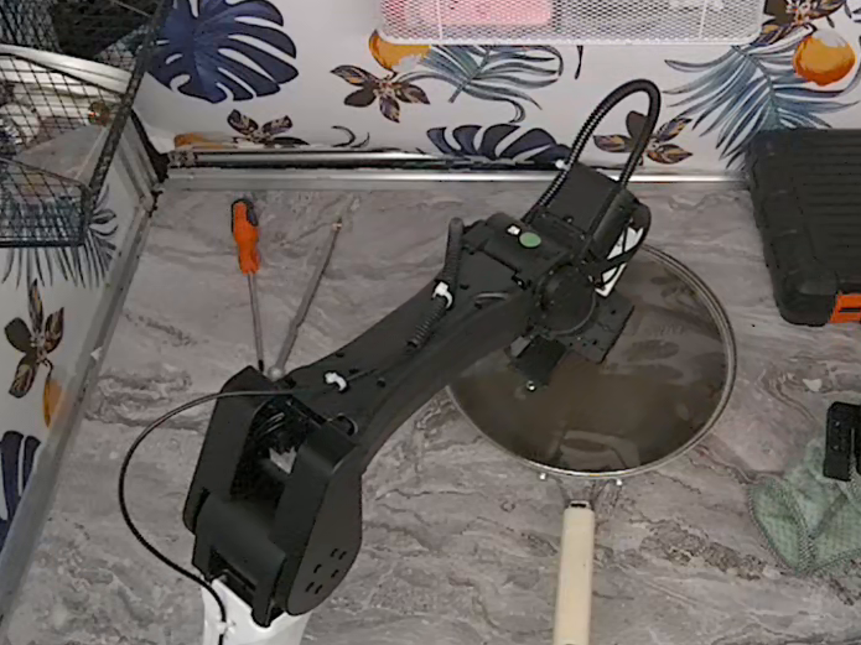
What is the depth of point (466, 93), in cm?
117.8
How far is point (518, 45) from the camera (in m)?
1.124
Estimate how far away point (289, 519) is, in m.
0.513
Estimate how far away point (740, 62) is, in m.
1.127
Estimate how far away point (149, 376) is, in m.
1.046
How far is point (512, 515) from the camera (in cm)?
94.3
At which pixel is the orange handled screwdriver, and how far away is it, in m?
(244, 225), 1.160 m
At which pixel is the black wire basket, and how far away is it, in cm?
(22, 55), 80.1 cm
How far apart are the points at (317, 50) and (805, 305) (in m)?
0.653
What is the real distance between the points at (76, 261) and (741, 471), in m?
0.816
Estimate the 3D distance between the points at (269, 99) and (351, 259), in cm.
24.1
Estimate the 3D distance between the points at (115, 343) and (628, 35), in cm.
68.6
